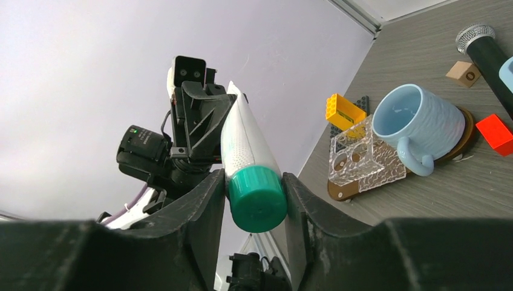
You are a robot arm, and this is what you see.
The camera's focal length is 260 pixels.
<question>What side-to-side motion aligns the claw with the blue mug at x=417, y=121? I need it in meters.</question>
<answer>It's 0.223m to the right.</answer>
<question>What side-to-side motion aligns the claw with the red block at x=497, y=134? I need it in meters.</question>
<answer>It's 0.317m to the right.</answer>
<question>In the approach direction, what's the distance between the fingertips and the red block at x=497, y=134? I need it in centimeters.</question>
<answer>Close to 14.6cm.</answer>
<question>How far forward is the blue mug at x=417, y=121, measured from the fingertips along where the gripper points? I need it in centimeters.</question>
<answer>Still 17.3cm.</answer>
